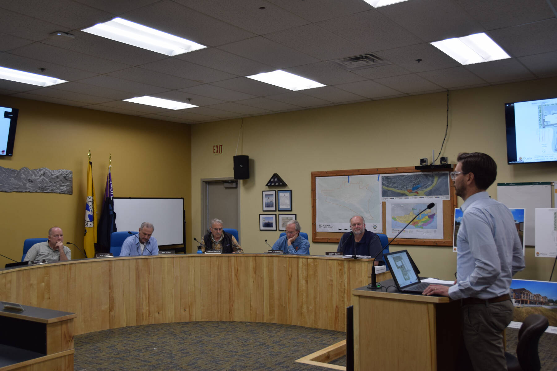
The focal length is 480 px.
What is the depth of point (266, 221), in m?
7.79
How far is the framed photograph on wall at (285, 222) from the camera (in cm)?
758.2
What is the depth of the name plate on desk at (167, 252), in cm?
540.6
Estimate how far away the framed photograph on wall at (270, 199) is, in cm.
775.8
